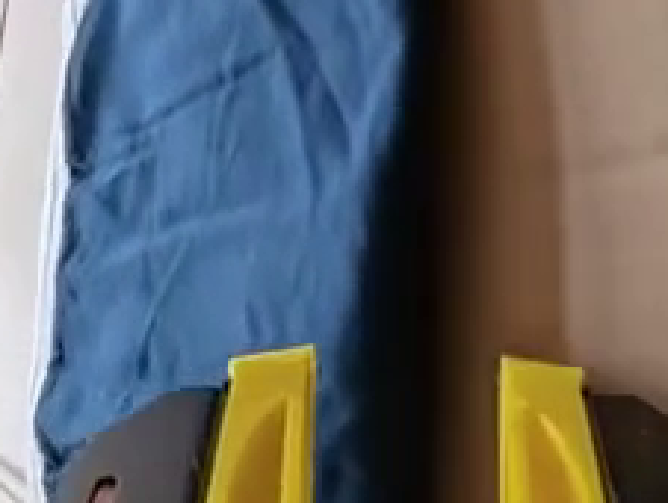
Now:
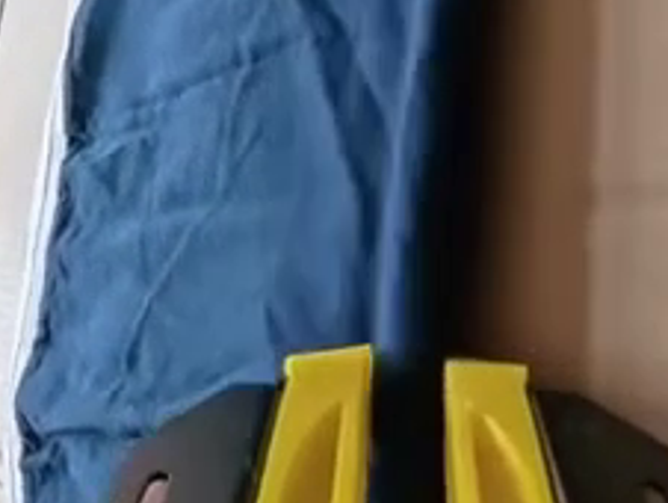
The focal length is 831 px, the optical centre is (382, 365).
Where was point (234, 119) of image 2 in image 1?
[220, 134]
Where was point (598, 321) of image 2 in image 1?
[569, 291]
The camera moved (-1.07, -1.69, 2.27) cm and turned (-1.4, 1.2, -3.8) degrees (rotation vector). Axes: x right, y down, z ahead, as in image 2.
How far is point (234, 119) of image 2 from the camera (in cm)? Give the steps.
Same point in image 1: (220, 134)
Lens distortion: too large to triangulate
Depth by eye ≈ 37.2 cm
